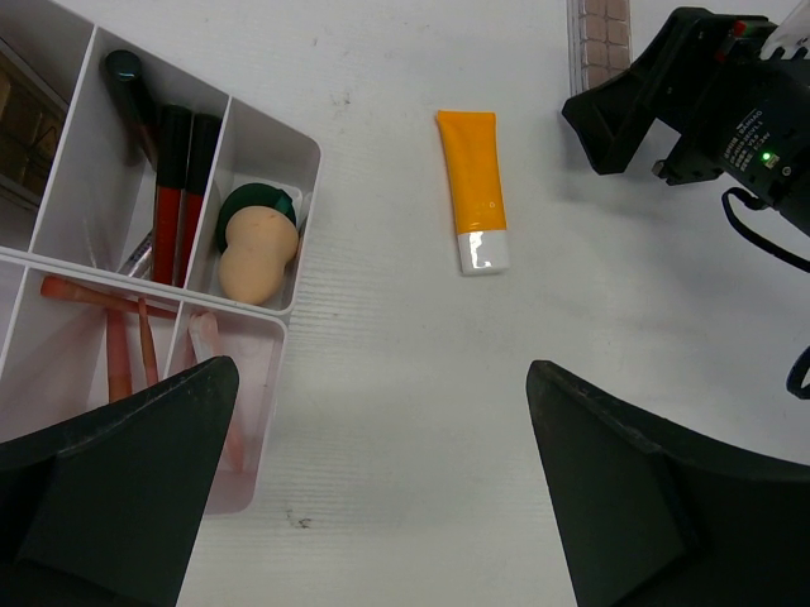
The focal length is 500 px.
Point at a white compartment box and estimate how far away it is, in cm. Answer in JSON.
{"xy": [91, 221], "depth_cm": 22.4}
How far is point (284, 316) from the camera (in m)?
0.238
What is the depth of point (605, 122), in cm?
32.0
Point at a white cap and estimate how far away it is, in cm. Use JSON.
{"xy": [482, 249], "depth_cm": 33.2}
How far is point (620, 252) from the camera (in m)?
0.386
